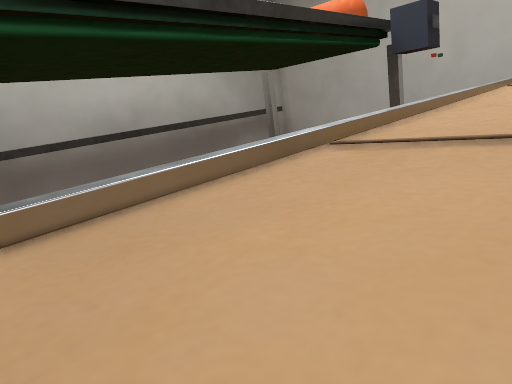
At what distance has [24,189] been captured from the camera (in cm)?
228.9

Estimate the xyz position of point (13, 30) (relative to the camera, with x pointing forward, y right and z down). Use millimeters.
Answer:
(778, -514, -342)

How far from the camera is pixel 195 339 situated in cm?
9.8

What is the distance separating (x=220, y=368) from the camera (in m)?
0.09

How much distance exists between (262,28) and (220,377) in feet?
4.44

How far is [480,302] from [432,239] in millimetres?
44

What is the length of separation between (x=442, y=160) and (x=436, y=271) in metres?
0.18

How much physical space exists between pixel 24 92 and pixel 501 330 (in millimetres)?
2709

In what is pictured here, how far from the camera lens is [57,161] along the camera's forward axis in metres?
2.42

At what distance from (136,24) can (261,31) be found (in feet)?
1.66

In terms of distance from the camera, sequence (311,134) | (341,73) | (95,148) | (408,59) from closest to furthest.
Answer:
1. (311,134)
2. (95,148)
3. (408,59)
4. (341,73)

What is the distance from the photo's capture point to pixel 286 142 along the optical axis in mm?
385

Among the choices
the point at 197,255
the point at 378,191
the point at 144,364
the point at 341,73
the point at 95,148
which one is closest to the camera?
the point at 144,364

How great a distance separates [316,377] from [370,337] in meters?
0.02

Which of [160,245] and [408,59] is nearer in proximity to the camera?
[160,245]

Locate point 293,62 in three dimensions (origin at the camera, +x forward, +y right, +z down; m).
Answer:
(2.229, 0.228, -0.786)

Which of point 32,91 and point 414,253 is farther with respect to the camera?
point 32,91

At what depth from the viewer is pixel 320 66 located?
368.0 centimetres

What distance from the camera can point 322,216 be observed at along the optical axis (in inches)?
7.16

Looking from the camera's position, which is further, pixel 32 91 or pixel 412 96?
pixel 412 96

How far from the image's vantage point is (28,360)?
0.10 meters

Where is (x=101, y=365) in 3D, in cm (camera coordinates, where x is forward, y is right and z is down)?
(9.3, -3.9, 4.4)

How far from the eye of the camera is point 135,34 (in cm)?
97.9
